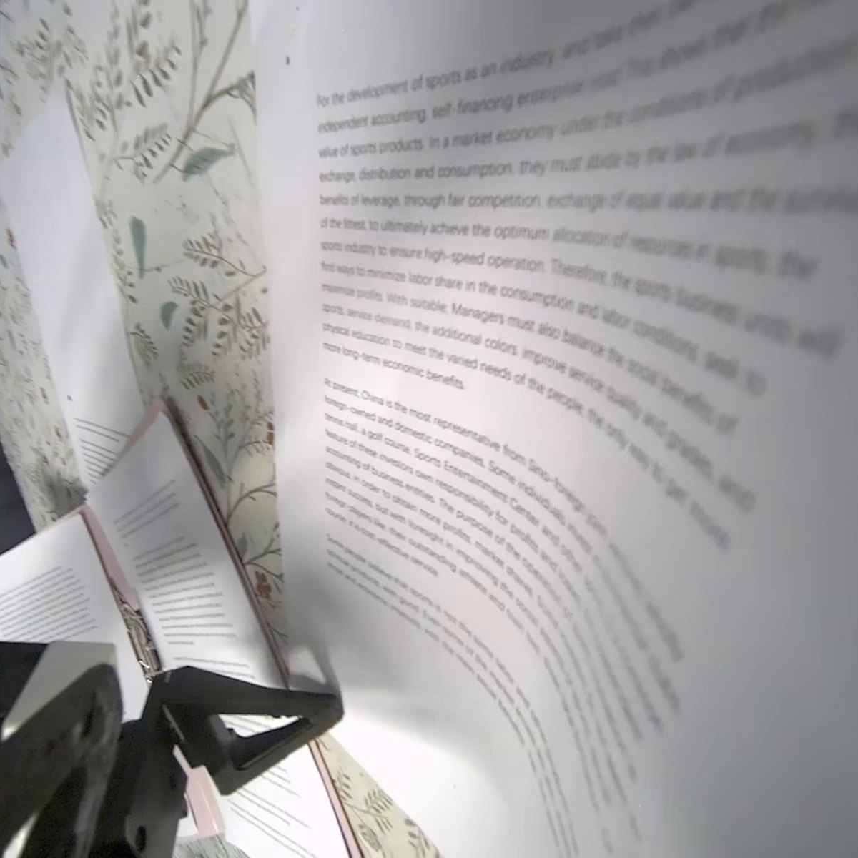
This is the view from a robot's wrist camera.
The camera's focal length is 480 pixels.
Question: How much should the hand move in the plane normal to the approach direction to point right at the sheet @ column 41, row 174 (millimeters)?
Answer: 219 left and 79 up

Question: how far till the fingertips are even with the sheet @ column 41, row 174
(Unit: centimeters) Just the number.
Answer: 31.2

